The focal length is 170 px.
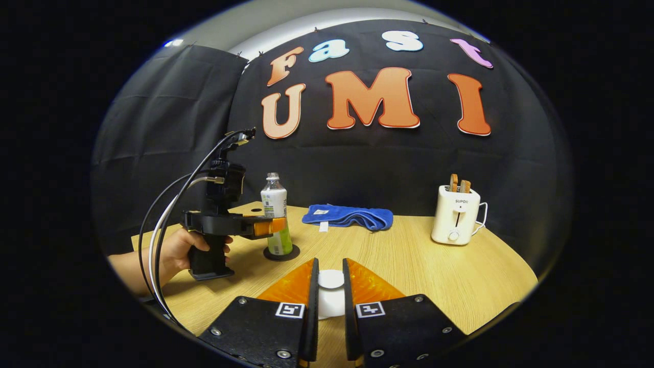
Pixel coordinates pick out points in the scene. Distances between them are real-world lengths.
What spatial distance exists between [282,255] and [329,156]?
467mm

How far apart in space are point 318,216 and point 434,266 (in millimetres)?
445

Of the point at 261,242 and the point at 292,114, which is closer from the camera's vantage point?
the point at 261,242

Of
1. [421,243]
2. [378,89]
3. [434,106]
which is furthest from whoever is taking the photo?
[378,89]

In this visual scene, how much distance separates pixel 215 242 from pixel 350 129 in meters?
0.59

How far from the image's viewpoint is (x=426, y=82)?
1.316ft

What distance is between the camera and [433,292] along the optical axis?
0.18 m

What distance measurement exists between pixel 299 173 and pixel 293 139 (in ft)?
0.59

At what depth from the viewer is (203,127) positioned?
74.5 centimetres

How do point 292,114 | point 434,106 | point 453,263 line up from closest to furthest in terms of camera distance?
point 453,263, point 434,106, point 292,114

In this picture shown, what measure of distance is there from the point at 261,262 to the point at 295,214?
37.0 centimetres

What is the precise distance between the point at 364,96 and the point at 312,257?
0.65 m

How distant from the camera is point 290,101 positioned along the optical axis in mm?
687

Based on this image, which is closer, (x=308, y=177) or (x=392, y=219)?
(x=392, y=219)

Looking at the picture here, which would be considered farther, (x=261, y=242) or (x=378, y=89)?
(x=378, y=89)

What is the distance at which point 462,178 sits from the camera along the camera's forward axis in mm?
435

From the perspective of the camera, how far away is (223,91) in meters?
0.83

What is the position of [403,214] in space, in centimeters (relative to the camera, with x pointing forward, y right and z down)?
(58.9, 29.8, 12.1)

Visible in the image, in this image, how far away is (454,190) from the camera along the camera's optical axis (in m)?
0.36

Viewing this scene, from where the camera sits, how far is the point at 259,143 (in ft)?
2.68

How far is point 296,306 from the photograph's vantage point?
6.7 cm

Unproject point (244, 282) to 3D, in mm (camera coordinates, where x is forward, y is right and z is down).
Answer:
(238, -164, 210)

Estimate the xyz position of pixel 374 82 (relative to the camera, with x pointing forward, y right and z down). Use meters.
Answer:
(0.503, 0.185, -0.478)
